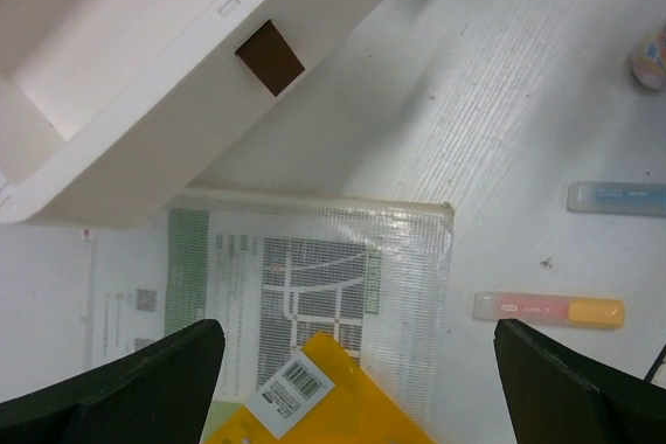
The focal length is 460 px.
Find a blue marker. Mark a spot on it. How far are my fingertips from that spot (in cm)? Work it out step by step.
Where the fingertips would meet: at (356, 328), depth ≈ 14.9 cm
Blue marker: at (650, 200), depth ≈ 35.5 cm
Forward = object depth - fingertip depth = 35.5 - 14.9 = 20.6 cm
Right of the fingertips ≈ 22.2 cm
Down from the fingertips ≈ -7.8 cm
Total distance = √(forward² + right² + down²) = √(20.6² + 22.2² + (-7.8)²) = 31.3 cm
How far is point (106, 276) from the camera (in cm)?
41.5
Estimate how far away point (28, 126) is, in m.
0.227
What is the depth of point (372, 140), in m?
0.386
